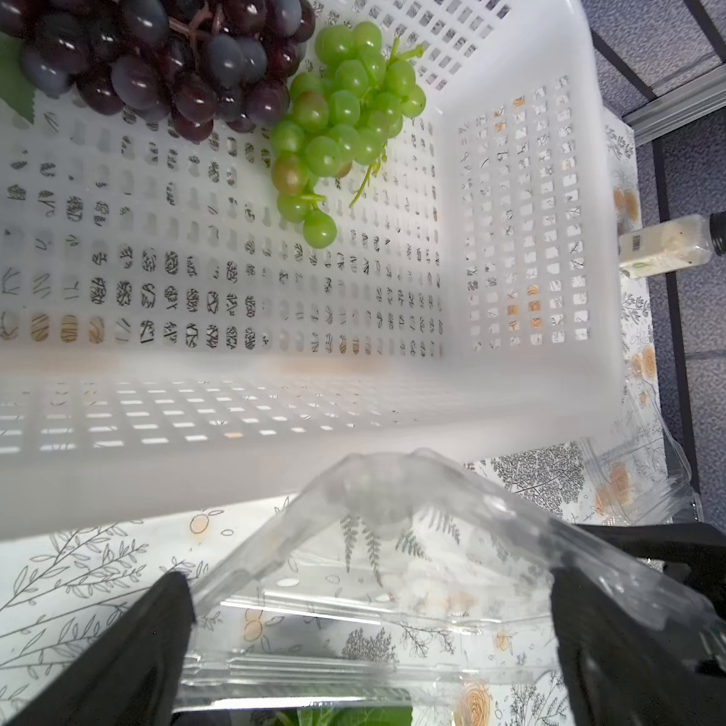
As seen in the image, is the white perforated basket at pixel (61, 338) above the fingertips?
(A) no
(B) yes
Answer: B
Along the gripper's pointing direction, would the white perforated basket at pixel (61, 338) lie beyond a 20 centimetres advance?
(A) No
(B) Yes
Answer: A
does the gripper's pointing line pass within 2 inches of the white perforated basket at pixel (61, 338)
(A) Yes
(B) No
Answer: B
